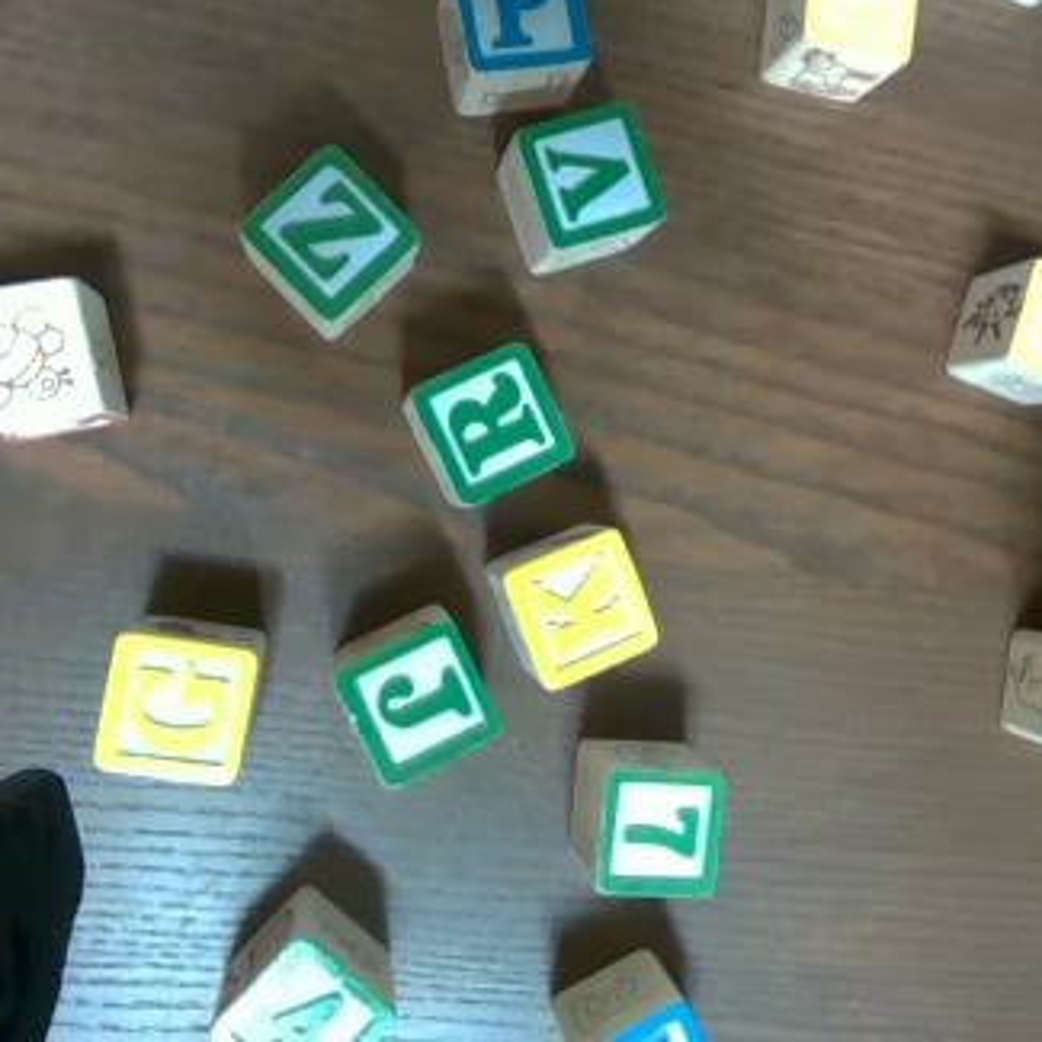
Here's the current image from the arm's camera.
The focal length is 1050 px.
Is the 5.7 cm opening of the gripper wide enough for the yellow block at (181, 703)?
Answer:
Yes
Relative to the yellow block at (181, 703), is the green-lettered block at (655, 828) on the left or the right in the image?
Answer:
Right
